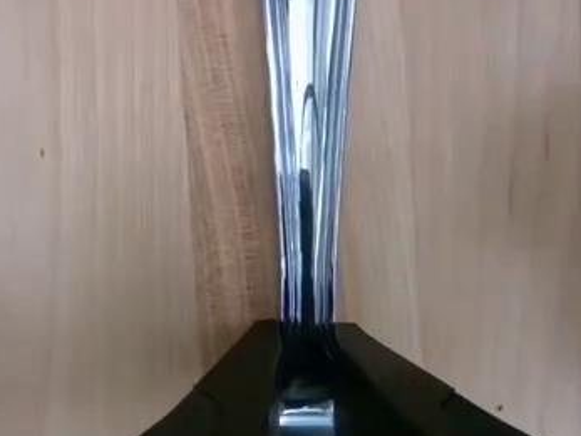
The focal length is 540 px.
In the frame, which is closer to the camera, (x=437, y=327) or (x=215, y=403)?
(x=215, y=403)

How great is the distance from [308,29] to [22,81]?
0.048 metres

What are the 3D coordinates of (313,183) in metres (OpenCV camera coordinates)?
(0.004, -0.006, 0.097)

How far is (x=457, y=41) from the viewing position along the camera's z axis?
104 millimetres

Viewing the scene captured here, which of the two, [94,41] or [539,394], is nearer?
[94,41]

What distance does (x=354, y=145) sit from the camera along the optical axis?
0.099m

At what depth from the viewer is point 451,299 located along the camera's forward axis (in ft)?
0.343

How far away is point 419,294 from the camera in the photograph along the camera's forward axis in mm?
103

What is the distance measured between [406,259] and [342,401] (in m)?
0.029

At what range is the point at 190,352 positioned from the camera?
0.091 meters

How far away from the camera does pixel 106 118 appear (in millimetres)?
87

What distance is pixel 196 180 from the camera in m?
0.091

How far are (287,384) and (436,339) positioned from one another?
3.0 cm

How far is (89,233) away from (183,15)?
0.128 ft

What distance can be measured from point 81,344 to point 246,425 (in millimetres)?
36

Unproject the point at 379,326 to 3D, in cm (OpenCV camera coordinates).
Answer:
(1.6, 2.0, 10.1)

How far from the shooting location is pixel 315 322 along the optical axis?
97 mm

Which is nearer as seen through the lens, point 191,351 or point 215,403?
point 215,403

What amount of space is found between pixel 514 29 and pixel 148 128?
0.232ft

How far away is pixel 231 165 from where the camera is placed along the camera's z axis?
0.305 feet

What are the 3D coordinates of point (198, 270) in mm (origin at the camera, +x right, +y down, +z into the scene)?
(-16, 9, 91)
